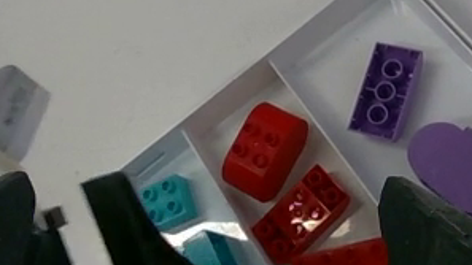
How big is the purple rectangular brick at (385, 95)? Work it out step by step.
Real size ~ 6.0 cm
Edges: (373, 135), (401, 49)
Size in the image = sqrt((401 - 373)**2 + (135 - 49)**2) = 90 px
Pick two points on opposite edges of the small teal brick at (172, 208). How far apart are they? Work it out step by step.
Real size ~ 3.6 cm
Edges: (159, 181), (181, 226)
Size in the image = sqrt((181 - 159)**2 + (226 - 181)**2) = 50 px
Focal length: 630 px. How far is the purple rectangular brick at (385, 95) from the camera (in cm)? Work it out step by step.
Depth = focal length * real size / size in the image = 630 * 6.0 / 90 = 42.0 cm
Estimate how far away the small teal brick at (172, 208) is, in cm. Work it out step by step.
Depth = focal length * real size / size in the image = 630 * 3.6 / 50 = 45.4 cm
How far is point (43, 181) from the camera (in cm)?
52.7
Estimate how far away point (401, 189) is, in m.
0.131
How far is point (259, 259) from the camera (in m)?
0.426
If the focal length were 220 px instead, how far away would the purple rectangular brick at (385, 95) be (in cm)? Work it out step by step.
Depth = focal length * real size / size in the image = 220 * 6.0 / 90 = 14.7 cm
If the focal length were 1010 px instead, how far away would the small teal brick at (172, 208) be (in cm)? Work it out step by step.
Depth = focal length * real size / size in the image = 1010 * 3.6 / 50 = 72.7 cm
